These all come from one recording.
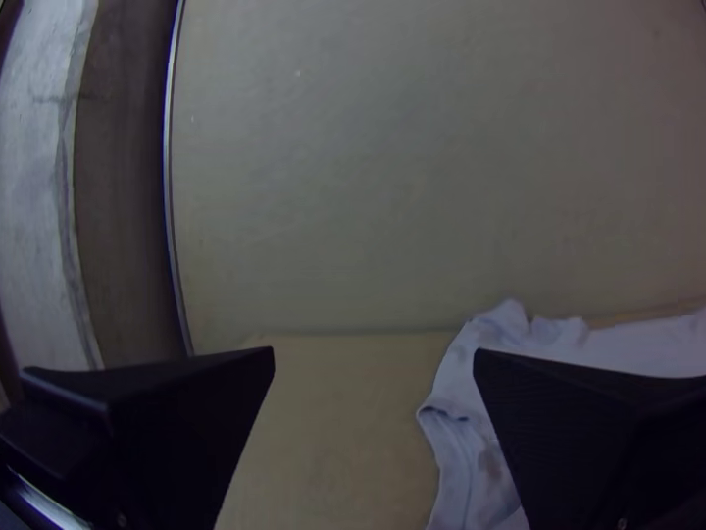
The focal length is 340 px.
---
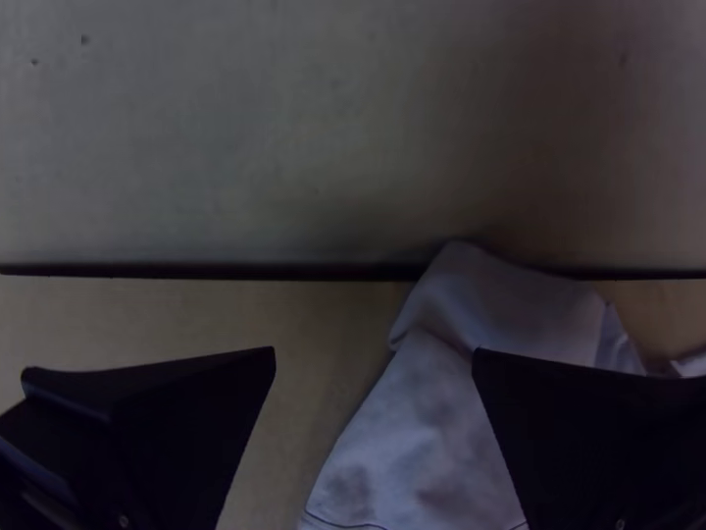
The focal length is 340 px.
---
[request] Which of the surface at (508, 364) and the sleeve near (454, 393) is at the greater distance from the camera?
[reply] The sleeve near (454, 393).
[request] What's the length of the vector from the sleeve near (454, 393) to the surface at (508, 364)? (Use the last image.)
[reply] About 75 mm.
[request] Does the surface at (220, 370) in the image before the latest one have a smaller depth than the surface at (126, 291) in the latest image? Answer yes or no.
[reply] Yes.
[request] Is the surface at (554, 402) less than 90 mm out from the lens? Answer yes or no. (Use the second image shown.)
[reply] Yes.
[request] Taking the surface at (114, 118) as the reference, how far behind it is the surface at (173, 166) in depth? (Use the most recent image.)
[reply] About 28 mm.
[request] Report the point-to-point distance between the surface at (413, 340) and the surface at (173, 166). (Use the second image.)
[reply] About 137 mm.
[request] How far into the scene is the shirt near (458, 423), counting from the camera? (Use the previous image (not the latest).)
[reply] About 285 mm.
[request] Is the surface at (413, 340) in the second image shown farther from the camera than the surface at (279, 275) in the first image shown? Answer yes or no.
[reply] No.
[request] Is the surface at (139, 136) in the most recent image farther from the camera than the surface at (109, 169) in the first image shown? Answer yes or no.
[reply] No.
